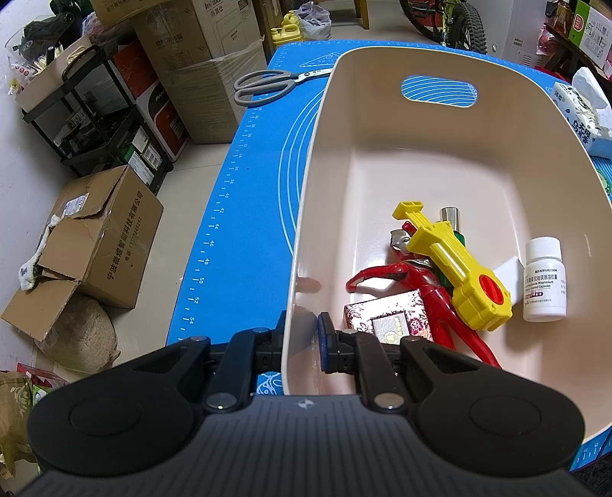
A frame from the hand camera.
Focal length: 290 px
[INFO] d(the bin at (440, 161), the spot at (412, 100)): 0.073m
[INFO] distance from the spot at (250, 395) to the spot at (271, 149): 0.294m
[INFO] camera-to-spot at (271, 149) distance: 0.313m
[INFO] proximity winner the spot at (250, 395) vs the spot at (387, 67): the spot at (250, 395)
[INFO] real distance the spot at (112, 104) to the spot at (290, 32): 0.873m
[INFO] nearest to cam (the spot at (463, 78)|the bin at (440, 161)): the spot at (463, 78)
